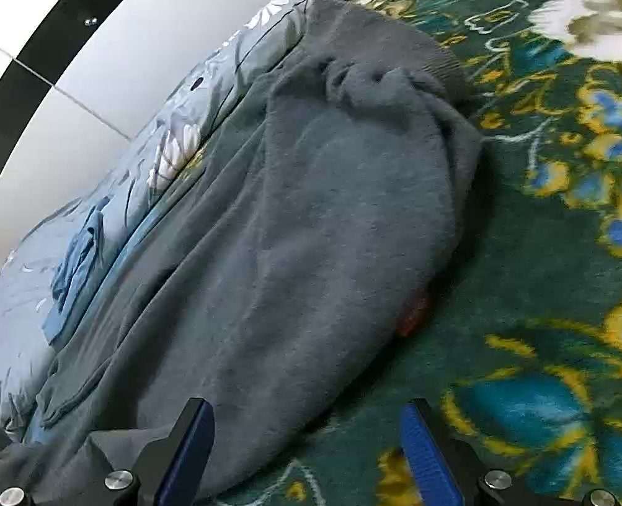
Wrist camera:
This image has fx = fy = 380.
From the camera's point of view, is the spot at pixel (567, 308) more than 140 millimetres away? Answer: no
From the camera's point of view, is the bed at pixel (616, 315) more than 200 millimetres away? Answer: no
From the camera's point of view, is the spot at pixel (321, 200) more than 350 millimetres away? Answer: no
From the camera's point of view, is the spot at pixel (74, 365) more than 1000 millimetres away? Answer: no
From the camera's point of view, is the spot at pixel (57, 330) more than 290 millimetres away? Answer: yes
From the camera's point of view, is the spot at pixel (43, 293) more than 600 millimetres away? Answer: yes
